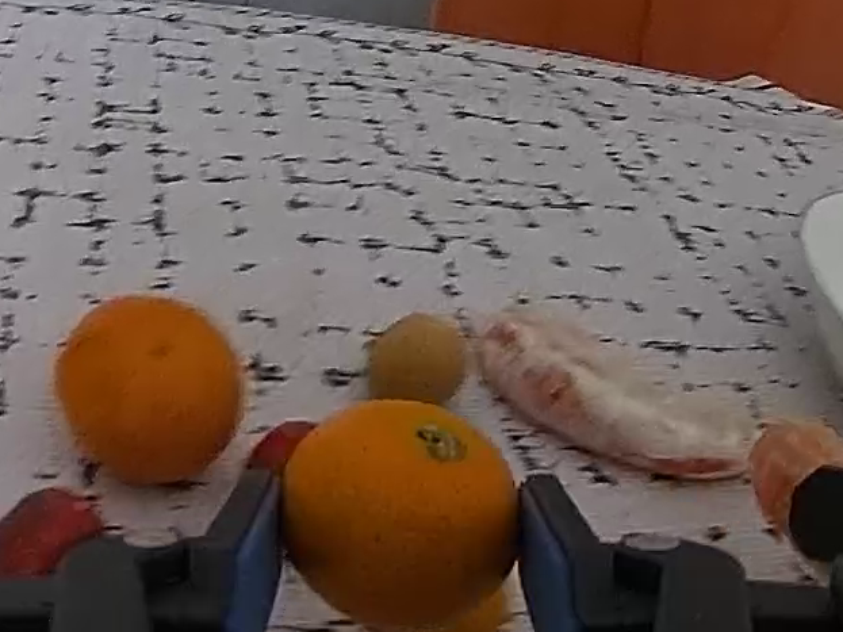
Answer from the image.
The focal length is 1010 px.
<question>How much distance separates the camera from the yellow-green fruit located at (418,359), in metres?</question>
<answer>0.25 metres</answer>
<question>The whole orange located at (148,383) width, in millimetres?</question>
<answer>41 millimetres</answer>
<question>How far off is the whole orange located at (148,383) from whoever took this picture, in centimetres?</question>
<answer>20 centimetres</answer>
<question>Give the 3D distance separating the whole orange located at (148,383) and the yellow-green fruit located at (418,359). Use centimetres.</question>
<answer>8 centimetres</answer>
